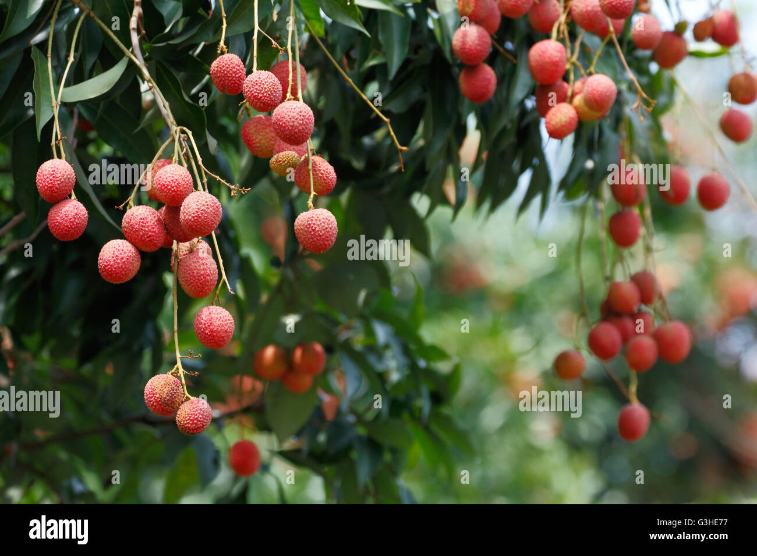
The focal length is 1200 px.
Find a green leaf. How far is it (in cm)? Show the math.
Location: (95, 84)
Edges: (63, 101), (128, 63)
Apparent span = sqrt((128 - 63)**2 + (101 - 63)**2) = 75 px
Physical span ~ 5.8 cm
Distance from the camera = focal length * physical span / apparent span = 1200 * 5.8 / 75 = 92.8 cm
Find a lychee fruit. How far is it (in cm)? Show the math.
Location: (144, 228)
Edges: (128, 209), (159, 248)
Apparent span = sqrt((159 - 128)**2 + (248 - 209)**2) = 50 px
Physical span ~ 3.4 cm
Distance from the camera = focal length * physical span / apparent span = 1200 * 3.4 / 50 = 81.6 cm
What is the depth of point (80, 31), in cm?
101.3
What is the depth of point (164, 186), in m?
0.82
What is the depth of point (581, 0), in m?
1.13
